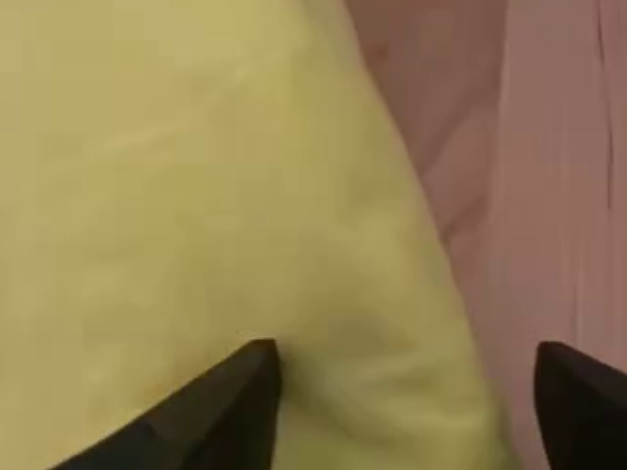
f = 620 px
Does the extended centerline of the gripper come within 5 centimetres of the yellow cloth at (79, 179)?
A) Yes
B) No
B) No

